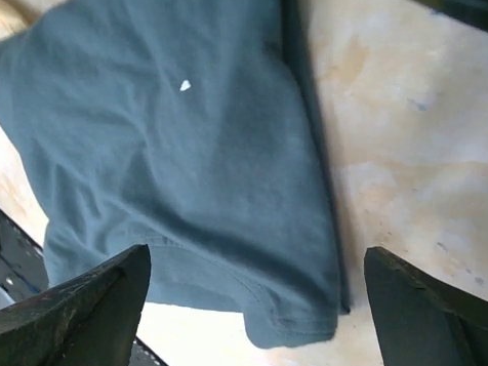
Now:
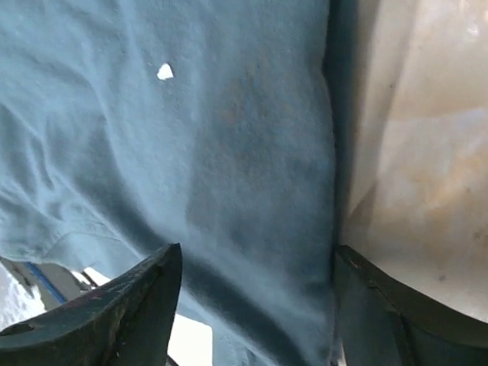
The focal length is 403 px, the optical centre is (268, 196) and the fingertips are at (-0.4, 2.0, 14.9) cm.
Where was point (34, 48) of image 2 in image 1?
[88, 105]
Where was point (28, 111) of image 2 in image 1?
[80, 161]
